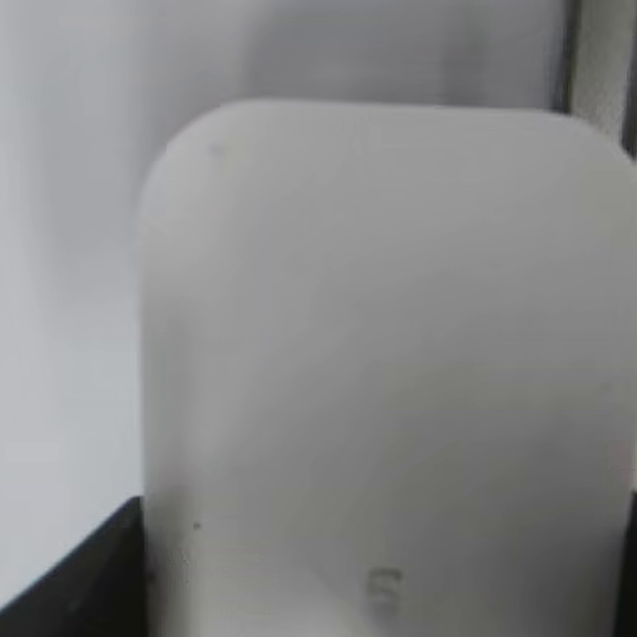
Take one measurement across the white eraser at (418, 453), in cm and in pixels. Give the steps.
True size ≈ 6.0 cm
Edges: (145, 453), (632, 453)
Size in pixels = 632 − 145 = 487 px
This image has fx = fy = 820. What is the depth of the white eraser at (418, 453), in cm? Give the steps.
Distance from the camera = focal length × true size / size in pixels = 820 × 6.0 / 487 = 10.1 cm
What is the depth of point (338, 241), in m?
0.096
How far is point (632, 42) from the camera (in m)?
0.137
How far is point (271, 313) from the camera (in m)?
0.097
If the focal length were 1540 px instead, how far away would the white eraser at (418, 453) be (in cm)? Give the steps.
Distance from the camera = focal length × true size / size in pixels = 1540 × 6.0 / 487 = 19.0 cm
